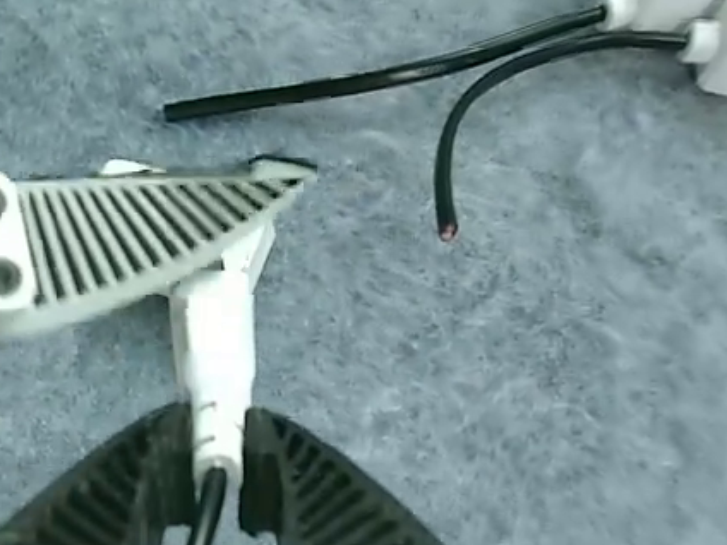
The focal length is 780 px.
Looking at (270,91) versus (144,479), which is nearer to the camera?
(144,479)

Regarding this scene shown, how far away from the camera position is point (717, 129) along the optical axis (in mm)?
247

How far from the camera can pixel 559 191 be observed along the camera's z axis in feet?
0.802

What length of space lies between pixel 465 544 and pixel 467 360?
51 millimetres

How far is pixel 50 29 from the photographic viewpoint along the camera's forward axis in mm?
253

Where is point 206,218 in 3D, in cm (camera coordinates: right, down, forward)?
(-2.6, -0.9, 12.6)

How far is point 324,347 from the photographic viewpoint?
0.753ft

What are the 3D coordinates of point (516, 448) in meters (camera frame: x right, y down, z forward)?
(0.043, 0.049, 0.222)

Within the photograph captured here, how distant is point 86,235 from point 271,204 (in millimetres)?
31

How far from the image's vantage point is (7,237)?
0.357 ft

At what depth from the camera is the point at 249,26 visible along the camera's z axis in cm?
25.2

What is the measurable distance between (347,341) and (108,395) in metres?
0.071

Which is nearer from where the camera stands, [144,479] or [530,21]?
[144,479]

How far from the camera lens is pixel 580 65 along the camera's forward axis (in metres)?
0.246

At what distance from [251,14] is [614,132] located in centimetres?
12.0

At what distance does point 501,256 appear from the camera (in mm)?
239

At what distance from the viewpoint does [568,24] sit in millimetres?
232

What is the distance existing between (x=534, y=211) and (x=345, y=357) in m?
0.073

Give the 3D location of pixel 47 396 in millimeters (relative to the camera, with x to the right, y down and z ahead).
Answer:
(-91, 36, 216)

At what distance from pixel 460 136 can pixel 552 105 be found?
30 millimetres
